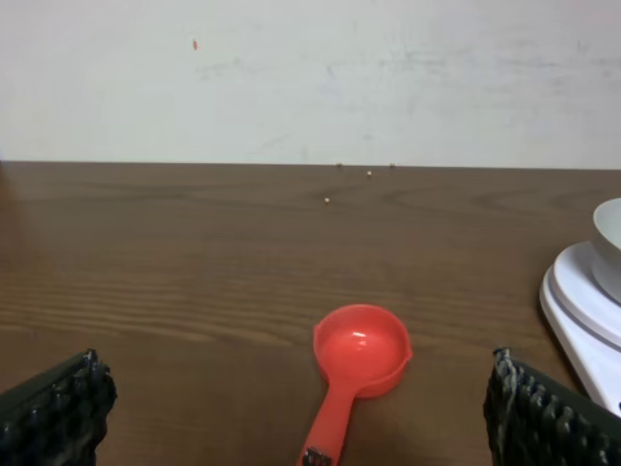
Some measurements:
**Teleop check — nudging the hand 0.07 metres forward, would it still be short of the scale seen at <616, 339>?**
yes

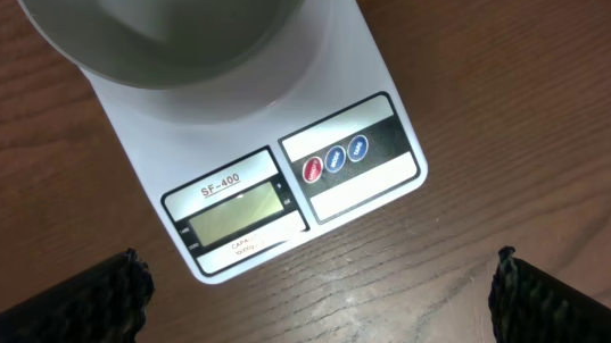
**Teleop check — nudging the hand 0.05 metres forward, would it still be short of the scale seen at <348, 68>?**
yes

